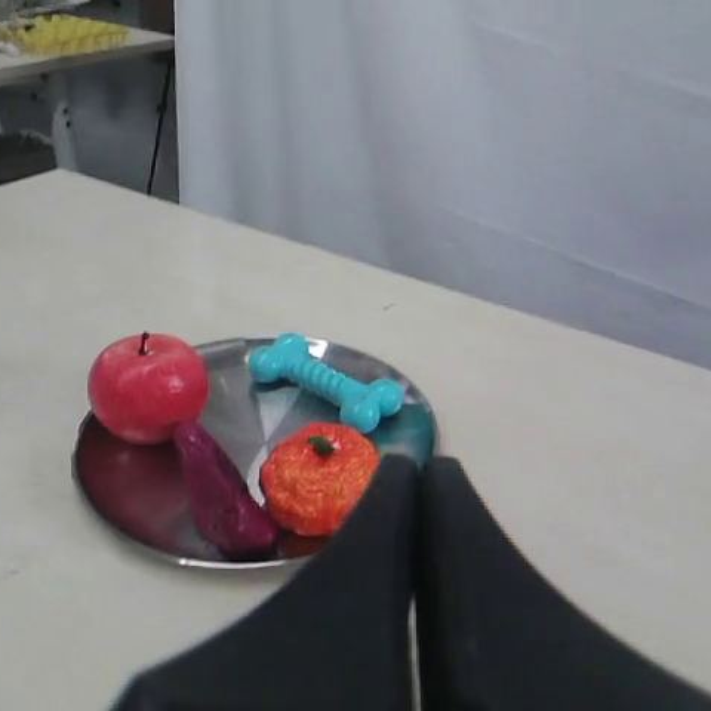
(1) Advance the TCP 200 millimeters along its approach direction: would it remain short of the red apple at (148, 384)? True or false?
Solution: true
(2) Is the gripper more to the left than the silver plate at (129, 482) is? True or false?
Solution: false
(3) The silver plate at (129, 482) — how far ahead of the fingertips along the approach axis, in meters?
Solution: about 0.337 meters
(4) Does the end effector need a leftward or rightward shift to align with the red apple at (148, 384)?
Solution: left
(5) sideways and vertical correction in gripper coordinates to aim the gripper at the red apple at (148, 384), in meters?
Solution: left 0.174 meters, down 0.141 meters
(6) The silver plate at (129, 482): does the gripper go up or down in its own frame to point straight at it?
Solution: down
